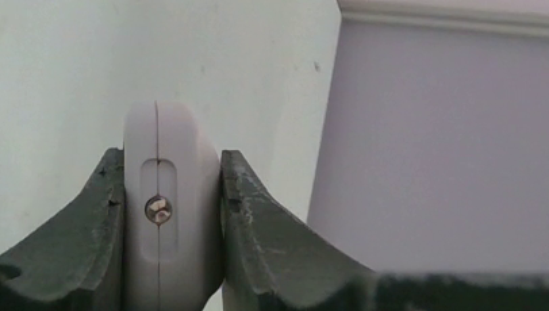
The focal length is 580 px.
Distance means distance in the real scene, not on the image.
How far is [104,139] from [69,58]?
61 millimetres

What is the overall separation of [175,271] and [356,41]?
3.218ft

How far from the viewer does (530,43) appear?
1.001 metres

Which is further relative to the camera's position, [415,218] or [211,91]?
[415,218]

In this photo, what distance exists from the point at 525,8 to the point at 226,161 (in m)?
0.948

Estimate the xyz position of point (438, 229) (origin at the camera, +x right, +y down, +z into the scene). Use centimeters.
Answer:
(25.7, 11.5, 100.0)

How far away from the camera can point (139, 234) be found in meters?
0.112

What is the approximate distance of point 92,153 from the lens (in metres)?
0.309

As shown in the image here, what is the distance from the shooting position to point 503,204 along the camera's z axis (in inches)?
38.86

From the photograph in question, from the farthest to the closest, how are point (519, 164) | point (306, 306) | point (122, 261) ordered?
1. point (519, 164)
2. point (122, 261)
3. point (306, 306)

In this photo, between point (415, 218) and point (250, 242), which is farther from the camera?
point (415, 218)

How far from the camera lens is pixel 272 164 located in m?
0.710

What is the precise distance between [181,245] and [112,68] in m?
0.222

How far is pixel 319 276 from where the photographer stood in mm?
77

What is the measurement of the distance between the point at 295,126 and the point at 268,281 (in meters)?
0.733

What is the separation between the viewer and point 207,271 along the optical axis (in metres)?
0.117

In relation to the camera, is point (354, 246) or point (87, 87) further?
point (354, 246)

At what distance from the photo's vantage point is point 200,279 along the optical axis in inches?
4.52

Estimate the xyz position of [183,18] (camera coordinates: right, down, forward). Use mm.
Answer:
(-64, -95, 392)

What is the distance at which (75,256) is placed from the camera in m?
0.080

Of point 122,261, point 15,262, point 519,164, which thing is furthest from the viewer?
point 519,164

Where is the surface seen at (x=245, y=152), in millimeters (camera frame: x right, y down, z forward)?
(-31, -4, 591)

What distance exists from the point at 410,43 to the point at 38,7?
872 mm
